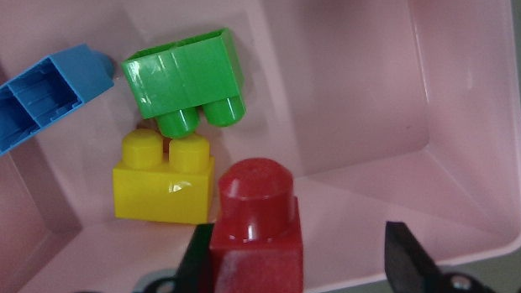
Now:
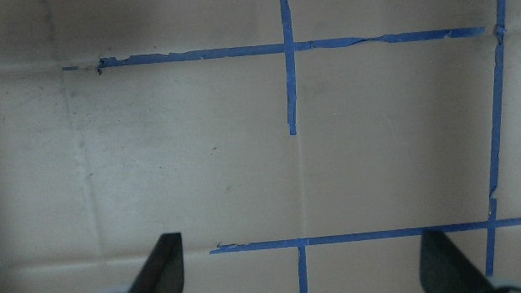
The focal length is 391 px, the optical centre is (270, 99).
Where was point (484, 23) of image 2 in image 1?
out of view
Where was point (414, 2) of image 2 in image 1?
out of view
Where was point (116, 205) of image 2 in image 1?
out of view
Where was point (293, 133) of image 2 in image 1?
out of view
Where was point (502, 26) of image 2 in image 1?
out of view
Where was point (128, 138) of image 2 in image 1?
out of view
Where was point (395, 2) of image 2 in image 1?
out of view
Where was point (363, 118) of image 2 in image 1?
out of view
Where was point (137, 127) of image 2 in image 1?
out of view
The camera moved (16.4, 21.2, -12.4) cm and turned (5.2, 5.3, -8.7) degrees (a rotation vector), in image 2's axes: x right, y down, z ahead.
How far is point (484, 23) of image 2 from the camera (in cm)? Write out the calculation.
Same point in image 1: out of view, so can't triangulate
Depth by eye ≈ 43.5 cm
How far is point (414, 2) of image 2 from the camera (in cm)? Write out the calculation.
Same point in image 1: out of view, so can't triangulate
Depth by eye ≈ 42.7 cm
